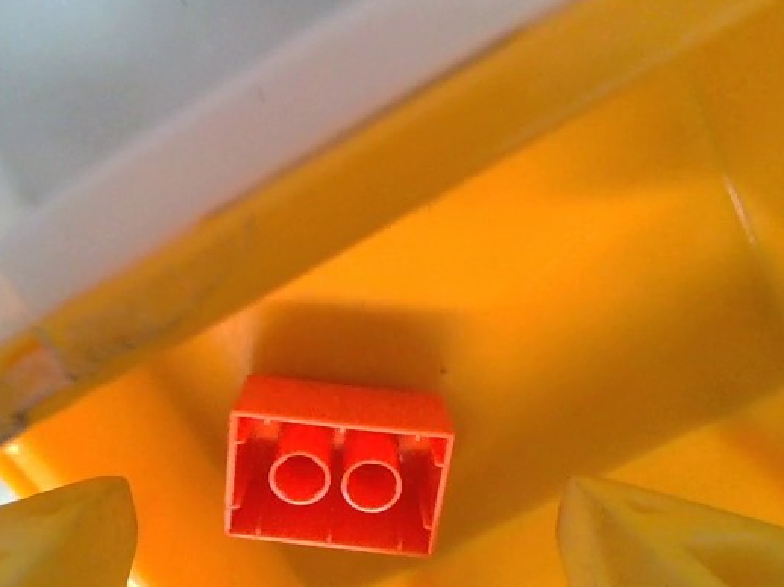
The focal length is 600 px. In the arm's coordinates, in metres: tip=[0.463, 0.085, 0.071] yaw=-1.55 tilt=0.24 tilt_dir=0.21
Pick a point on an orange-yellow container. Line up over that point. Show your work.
Orange-yellow container: at (573, 243)
Where the gripper would land: (354, 392)
Gap right in the image ~ 0.052 m
Gap up in the image ~ 0.034 m
Image right, in the arm's axes = (cos(yaw), sin(yaw)) = (cos(-1.55), sin(-1.55)) = (0.021, -1.000)
Image up, in the arm's axes = (-sin(yaw), cos(yaw)) = (1.000, 0.021)
Move = gap right * image right + gap up * image up = 0.052 * (0.021, -1.000) + 0.034 * (1.000, 0.021) = (0.035, -0.051) m
Target = tip + move = (0.463, 0.085) + (0.035, -0.051) = (0.498, 0.034) m
Length of the move = sqrt(0.035**2 + (-0.051)**2) = 0.062 m
Lined up before moving (within 0.02 m)? 0.062 >= 0.02, so no
